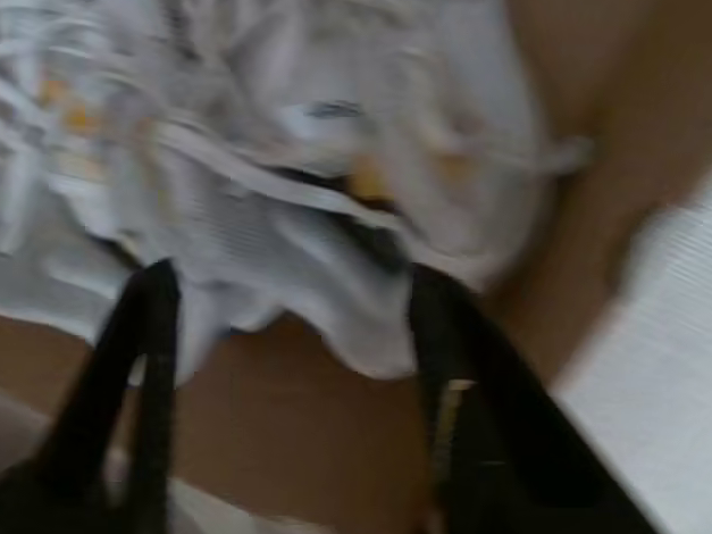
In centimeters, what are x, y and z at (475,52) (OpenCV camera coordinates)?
(3.6, -6.8, 24.7)

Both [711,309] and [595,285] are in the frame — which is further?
[711,309]

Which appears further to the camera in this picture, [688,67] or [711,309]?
[711,309]

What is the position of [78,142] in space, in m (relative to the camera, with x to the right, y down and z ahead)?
(-0.098, -0.044, 0.249)

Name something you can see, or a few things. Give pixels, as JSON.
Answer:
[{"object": "shoes", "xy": [232, 125]}]

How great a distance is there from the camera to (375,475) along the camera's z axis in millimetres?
281

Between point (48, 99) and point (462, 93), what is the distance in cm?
14.2

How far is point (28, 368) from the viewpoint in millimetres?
268

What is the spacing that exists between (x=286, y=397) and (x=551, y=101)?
5.86 inches

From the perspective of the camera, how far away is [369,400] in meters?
0.311

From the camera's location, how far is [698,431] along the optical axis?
0.366 m

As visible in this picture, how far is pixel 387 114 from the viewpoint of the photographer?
237mm

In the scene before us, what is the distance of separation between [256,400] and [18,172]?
12.9cm

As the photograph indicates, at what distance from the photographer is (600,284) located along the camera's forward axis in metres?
0.193

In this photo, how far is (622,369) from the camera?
0.358m

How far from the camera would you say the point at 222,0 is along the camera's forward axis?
23.8cm

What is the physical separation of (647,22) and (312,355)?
174 millimetres
